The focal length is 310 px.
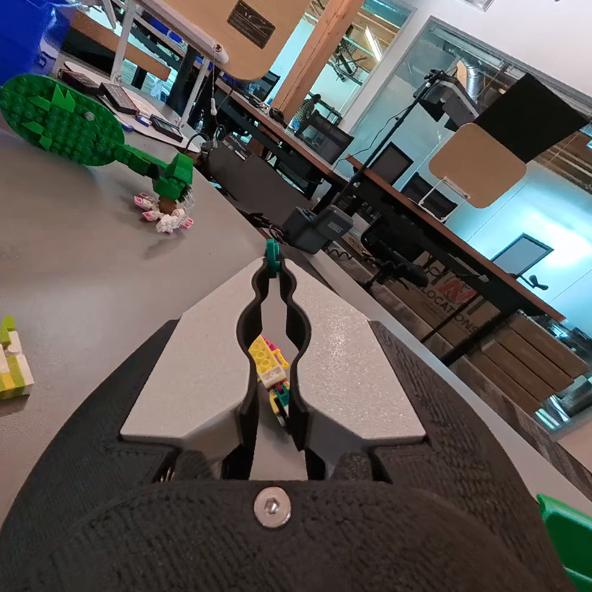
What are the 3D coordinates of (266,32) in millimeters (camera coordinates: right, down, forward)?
(-51, -434, 501)

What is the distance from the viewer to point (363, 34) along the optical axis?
3.809m

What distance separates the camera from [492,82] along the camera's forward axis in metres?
3.486

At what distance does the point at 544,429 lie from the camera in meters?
3.376

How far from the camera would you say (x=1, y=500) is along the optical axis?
105 mm

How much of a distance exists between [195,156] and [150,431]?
26.00 inches

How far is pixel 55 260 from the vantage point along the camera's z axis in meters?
0.193

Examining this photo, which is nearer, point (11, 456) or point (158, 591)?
point (158, 591)

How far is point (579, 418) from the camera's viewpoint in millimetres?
3174

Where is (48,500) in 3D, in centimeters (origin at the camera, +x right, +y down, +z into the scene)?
(-4.3, 3.5, 5.3)

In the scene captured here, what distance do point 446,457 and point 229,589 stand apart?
0.144ft

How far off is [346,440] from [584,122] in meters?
1.634

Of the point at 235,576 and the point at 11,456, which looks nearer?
the point at 235,576

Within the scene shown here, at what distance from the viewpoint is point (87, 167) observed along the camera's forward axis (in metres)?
0.303

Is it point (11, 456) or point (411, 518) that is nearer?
point (411, 518)

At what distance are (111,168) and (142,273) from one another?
177 mm

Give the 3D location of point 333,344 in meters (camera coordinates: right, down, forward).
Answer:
(0.010, 0.013, 0.088)

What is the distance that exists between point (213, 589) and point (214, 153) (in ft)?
2.287

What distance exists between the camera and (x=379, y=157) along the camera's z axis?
2.451 metres

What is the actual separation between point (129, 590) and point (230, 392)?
3.6 centimetres

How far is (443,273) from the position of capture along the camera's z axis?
11.862 feet
